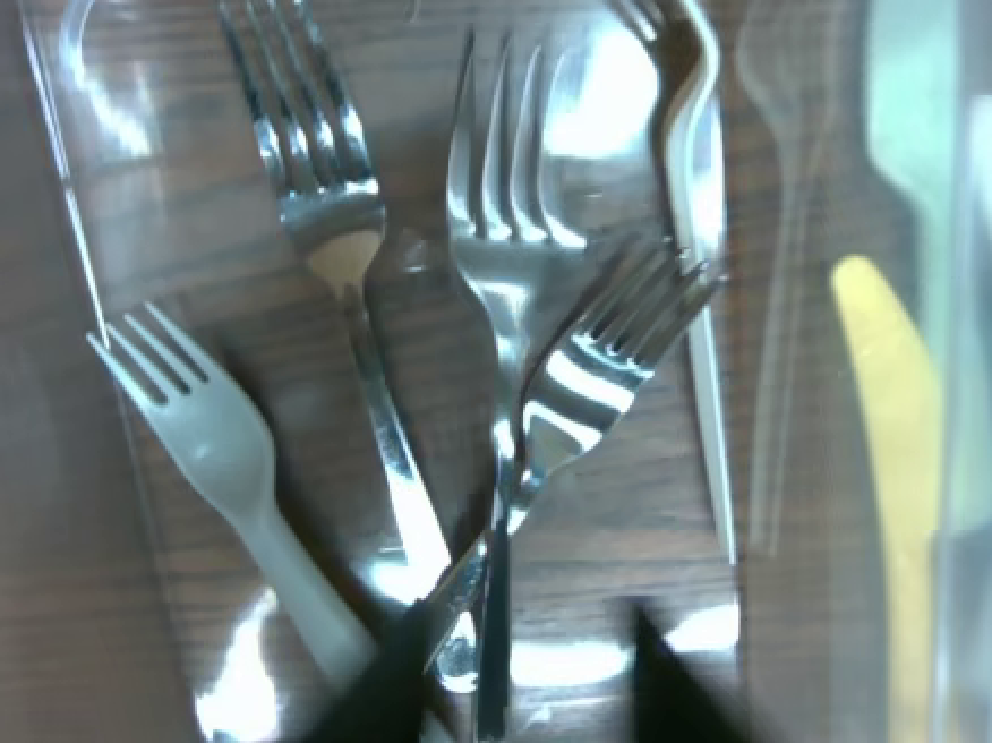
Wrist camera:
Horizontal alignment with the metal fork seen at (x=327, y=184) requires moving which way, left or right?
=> left
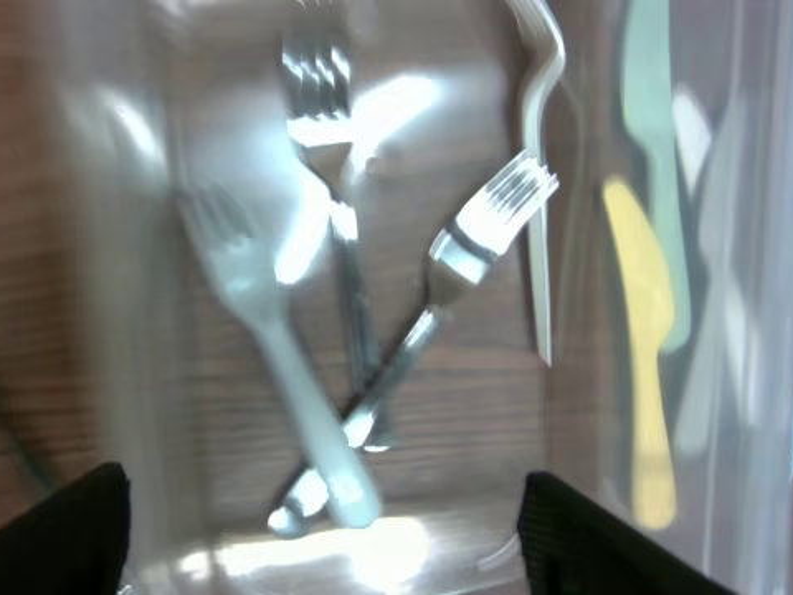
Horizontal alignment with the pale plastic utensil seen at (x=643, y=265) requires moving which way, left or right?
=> right
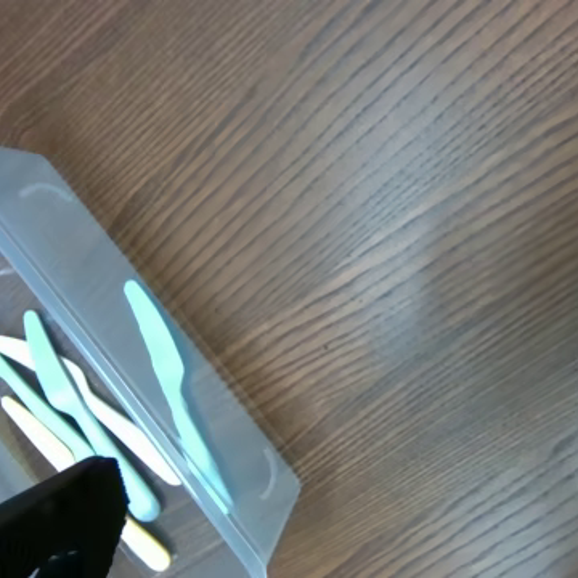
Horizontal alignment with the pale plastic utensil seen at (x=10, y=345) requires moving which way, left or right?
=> left
